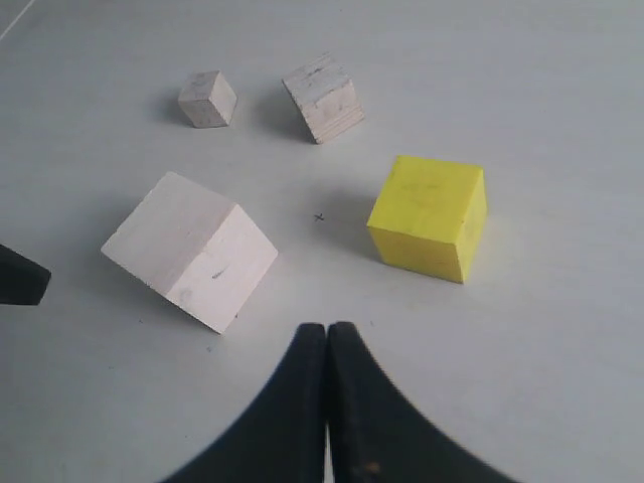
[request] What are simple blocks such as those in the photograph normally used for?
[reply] Stacking and building
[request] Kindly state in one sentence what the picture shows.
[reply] The picture shows four blocks of differing sizes on a plain grey surface, with dark gripper-like parts at the edges of the view.
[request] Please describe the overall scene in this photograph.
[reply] Several blocks rest on a plain grey surface, one of them yellow and the others pale. Dark, pointed shapes, which appear to be parts of a gripper, enter the view from the bottom and the left edge.
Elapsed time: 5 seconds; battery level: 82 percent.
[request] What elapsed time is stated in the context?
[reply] The stated elapsed time is 5 seconds.
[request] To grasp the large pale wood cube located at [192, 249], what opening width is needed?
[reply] approx. 0.111 metres
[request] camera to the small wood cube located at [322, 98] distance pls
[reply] approx. 0.421 metres
